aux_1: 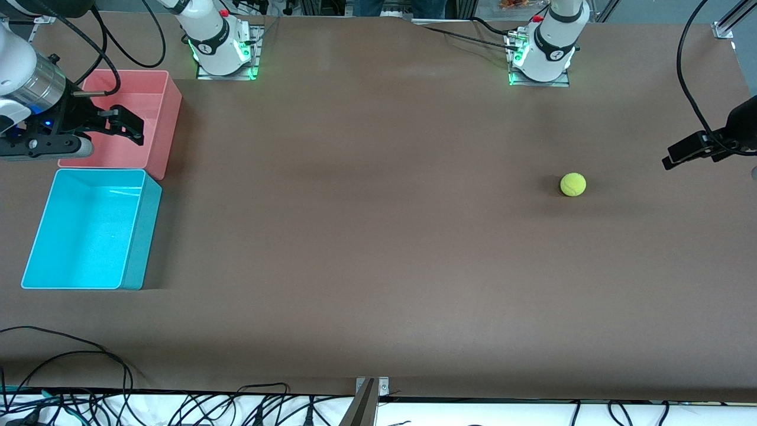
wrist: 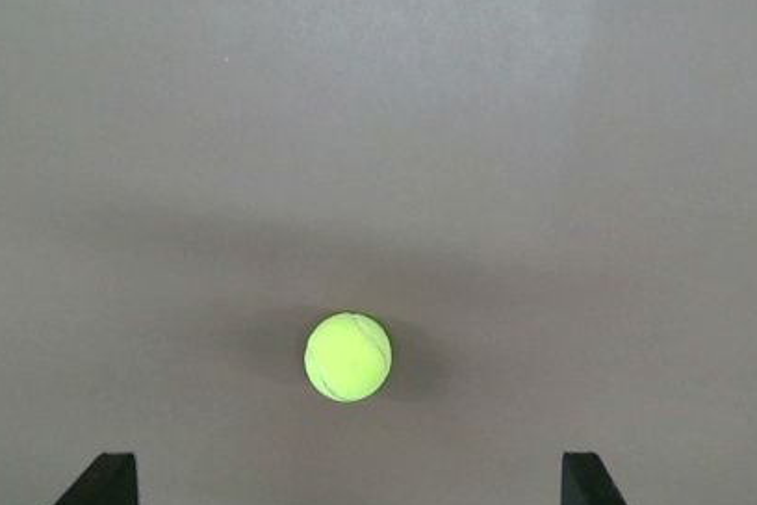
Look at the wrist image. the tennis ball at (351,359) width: 6.6 cm
